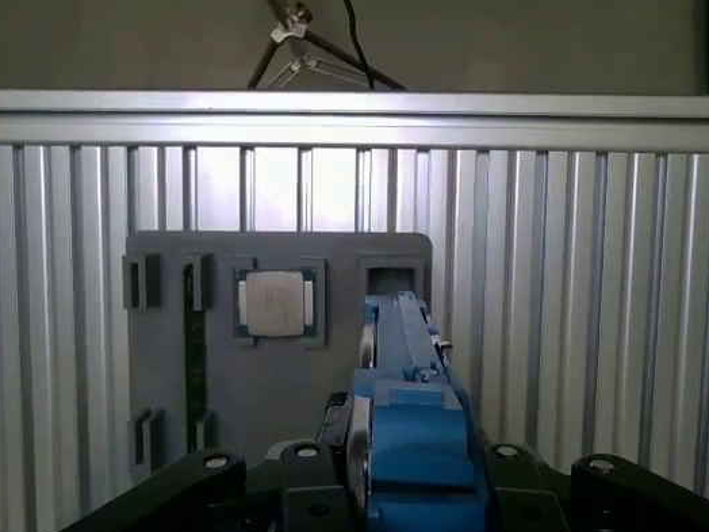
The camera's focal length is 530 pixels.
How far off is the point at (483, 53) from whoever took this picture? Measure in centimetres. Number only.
108.4
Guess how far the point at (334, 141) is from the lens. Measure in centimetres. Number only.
35.3
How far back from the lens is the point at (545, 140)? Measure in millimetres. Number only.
350
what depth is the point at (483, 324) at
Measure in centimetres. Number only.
36.3
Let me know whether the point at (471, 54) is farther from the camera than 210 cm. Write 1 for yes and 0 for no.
0
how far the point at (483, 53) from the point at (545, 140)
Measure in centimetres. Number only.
82.8
